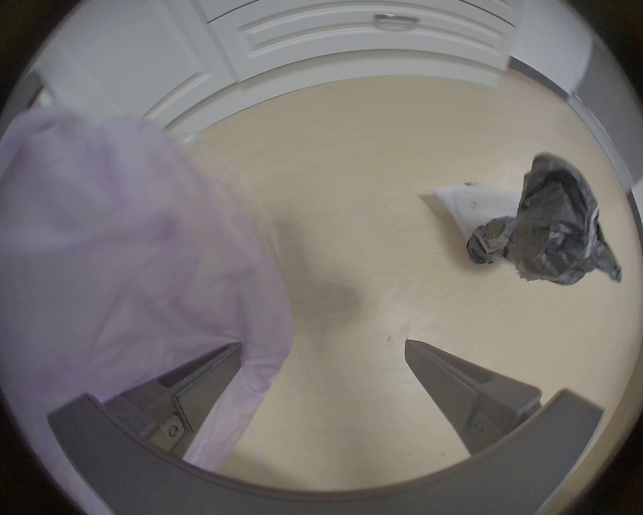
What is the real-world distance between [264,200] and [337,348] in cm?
23.4

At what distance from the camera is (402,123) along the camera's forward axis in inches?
10.08

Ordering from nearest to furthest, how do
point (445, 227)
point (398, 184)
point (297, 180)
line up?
point (445, 227) < point (398, 184) < point (297, 180)

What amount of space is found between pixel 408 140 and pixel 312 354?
35.3 cm

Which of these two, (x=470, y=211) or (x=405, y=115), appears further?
(x=405, y=115)

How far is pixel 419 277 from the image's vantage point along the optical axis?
7.31 inches

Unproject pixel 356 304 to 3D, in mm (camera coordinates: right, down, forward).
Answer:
(41, 53, 193)

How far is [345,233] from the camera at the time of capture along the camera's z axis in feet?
0.717

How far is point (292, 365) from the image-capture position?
18.7cm

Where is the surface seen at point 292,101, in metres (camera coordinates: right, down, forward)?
(-0.072, -0.394, 0.342)

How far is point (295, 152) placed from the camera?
0.278 metres

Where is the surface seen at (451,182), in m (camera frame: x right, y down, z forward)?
(0.192, -0.112, 0.208)

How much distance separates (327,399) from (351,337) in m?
0.081

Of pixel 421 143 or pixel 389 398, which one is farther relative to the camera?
pixel 421 143

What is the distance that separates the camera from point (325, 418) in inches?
6.20

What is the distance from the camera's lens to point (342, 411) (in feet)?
0.518

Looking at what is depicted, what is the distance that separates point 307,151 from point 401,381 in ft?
1.173

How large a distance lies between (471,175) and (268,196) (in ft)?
1.073

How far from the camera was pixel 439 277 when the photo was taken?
0.180 m

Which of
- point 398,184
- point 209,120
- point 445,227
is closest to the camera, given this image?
point 445,227

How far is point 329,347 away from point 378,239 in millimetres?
141

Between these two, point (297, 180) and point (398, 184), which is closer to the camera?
point (398, 184)

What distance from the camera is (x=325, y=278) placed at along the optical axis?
0.684ft
